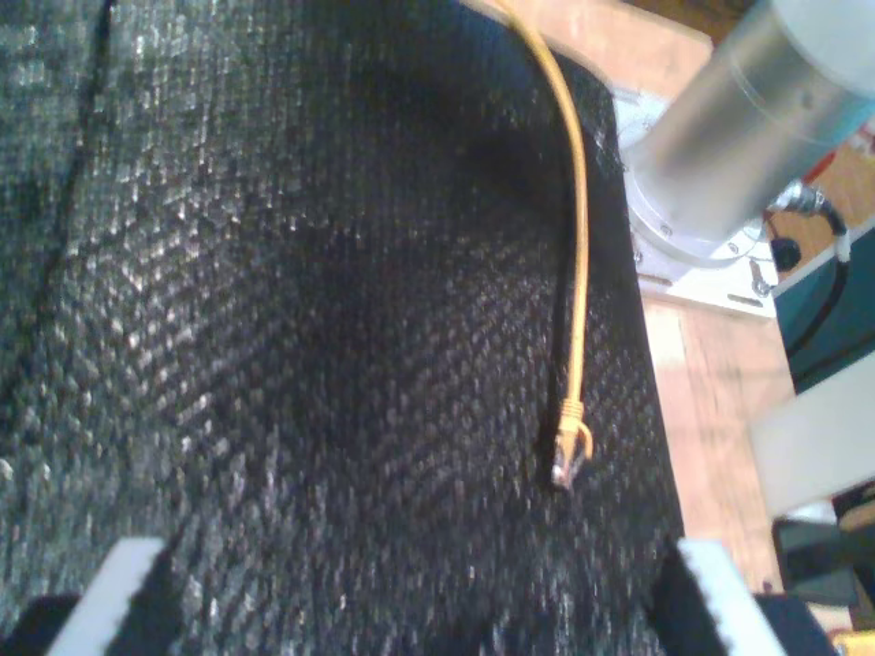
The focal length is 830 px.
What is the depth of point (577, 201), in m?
0.449
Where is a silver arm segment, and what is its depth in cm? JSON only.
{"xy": [738, 123], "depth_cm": 51.0}
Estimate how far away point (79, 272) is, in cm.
31.9
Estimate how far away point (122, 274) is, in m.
0.326
